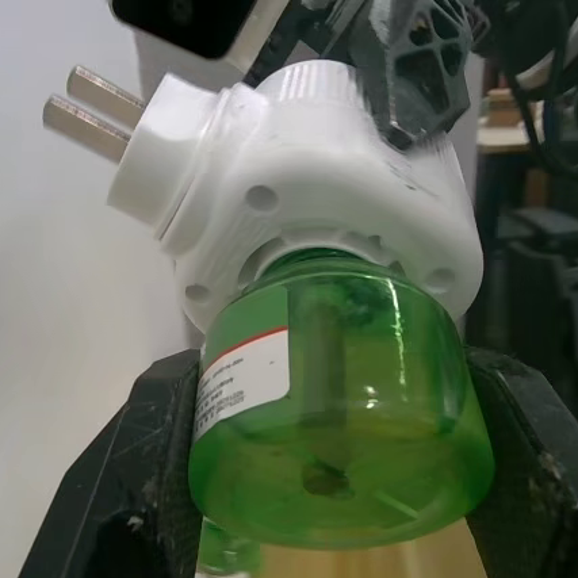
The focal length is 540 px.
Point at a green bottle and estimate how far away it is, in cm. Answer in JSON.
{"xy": [337, 427], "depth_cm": 6.2}
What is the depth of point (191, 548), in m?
0.074
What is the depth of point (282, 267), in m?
0.086
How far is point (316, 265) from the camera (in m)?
0.077
